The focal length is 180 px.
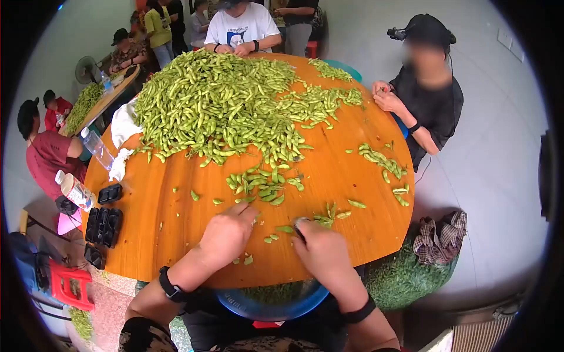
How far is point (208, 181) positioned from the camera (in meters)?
0.416

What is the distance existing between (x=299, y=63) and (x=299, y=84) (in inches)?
10.03

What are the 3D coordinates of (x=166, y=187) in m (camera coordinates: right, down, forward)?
(-0.288, 0.030, 0.400)

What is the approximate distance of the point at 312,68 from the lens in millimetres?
785

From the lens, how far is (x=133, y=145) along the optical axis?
0.478 meters

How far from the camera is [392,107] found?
57.0cm

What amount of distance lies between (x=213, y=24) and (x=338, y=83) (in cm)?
91.0

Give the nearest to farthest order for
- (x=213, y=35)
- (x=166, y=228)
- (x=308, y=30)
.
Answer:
(x=166, y=228) < (x=213, y=35) < (x=308, y=30)

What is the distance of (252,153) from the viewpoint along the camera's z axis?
46.5cm

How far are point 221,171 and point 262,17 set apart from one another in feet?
3.420

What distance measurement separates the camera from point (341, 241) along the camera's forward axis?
0.853 feet

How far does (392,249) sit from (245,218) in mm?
340

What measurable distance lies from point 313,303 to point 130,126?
842 mm

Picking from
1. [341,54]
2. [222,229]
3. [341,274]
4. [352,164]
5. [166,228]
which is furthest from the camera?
[341,54]

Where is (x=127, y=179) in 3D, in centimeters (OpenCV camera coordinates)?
(-45.7, 1.0, 40.5)

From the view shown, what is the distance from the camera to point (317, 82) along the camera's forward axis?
2.313ft

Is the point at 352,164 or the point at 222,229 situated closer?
the point at 222,229

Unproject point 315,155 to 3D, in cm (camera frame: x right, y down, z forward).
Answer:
(9.7, -5.3, 47.0)

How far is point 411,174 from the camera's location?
1.493ft

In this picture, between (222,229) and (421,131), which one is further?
(421,131)

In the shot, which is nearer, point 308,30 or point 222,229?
point 222,229

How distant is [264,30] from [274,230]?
44.80 inches

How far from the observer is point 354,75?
1.389 metres
